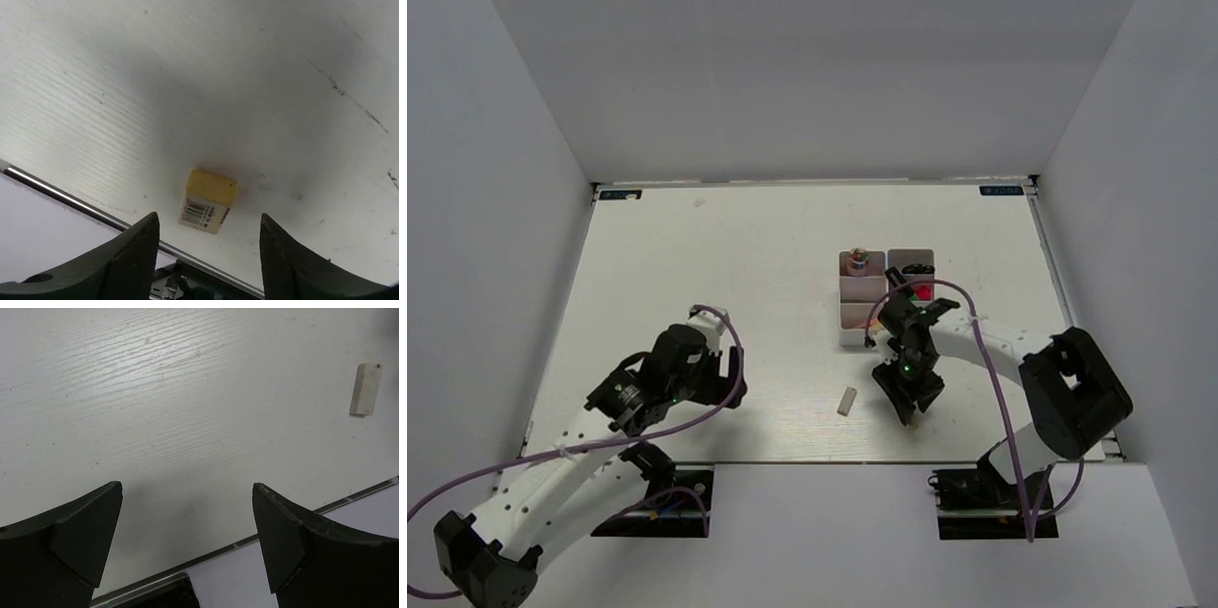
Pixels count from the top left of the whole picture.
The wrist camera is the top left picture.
(1) What's the depth to the tan barcoded eraser at (208,199)? Round it. Say it as you would aloud.
Solution: Fourteen centimetres.
